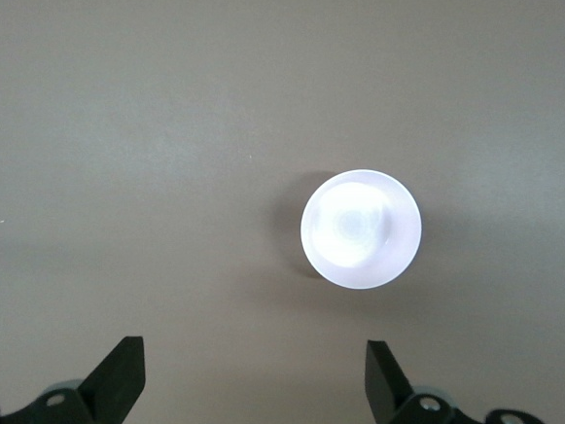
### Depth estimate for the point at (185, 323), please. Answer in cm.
Estimated at 42 centimeters.

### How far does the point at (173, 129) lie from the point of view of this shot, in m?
The point at (173, 129) sits about 0.40 meters away.

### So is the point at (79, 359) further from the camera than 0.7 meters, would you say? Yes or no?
no

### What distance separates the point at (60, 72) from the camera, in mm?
That's 398 millimeters.

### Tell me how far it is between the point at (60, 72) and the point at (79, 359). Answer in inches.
Roughly 12 inches in a straight line.

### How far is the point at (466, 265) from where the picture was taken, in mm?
Around 419 millimeters.

